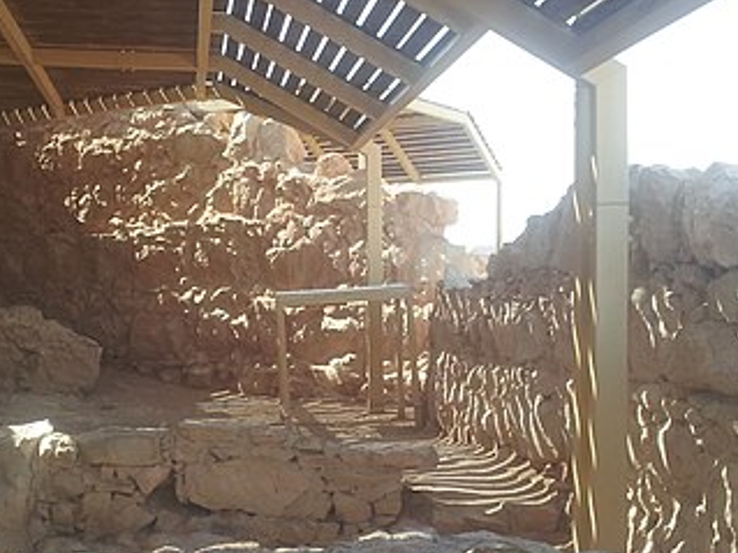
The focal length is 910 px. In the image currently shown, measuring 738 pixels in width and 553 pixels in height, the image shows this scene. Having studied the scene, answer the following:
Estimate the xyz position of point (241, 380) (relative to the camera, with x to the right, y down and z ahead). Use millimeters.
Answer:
(-1700, 1394, 12031)

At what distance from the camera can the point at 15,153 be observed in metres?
12.3

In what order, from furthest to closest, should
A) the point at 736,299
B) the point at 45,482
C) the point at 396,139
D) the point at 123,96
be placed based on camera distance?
the point at 396,139
the point at 123,96
the point at 45,482
the point at 736,299

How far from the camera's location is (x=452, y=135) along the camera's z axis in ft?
38.1

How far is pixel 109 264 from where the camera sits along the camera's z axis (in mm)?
12415

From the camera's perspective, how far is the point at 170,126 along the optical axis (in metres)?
12.6

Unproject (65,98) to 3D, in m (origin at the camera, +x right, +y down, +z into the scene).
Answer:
(-3.11, -1.82, 9.40)

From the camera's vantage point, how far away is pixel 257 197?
12.3m

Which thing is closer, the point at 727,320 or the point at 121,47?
the point at 727,320

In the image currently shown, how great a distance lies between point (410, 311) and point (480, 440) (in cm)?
212

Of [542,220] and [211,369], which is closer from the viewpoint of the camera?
[542,220]

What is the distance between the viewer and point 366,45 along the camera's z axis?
21.2ft

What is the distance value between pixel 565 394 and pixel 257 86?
4.21m

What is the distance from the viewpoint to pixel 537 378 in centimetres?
691

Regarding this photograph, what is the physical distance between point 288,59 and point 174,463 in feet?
11.3

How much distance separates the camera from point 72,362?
411 inches

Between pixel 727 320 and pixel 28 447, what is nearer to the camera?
pixel 727 320

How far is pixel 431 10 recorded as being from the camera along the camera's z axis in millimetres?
4879

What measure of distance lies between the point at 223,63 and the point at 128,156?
487cm

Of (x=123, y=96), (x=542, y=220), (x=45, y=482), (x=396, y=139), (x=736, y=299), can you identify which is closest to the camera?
(x=736, y=299)

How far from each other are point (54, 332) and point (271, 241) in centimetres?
308

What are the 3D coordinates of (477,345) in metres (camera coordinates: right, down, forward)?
(1.03, 0.66, 8.56)

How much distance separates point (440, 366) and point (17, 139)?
6.72 meters
